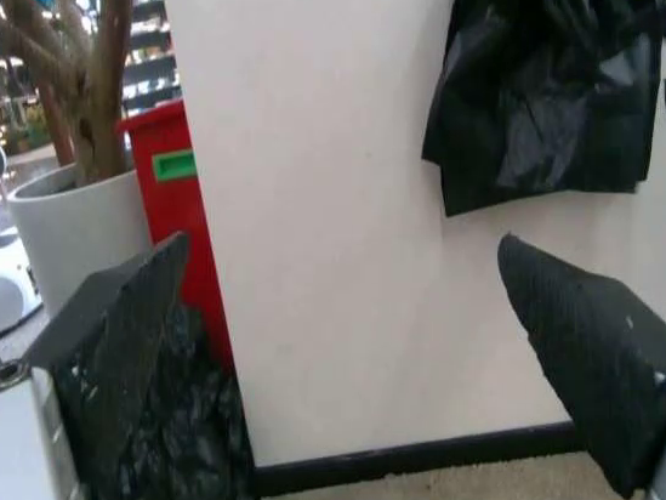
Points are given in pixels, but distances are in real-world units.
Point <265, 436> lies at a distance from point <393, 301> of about 32.4 cm.
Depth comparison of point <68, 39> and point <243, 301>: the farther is point <68, 39>.
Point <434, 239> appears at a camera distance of 66.4 cm.
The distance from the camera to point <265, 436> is 76.4 cm.
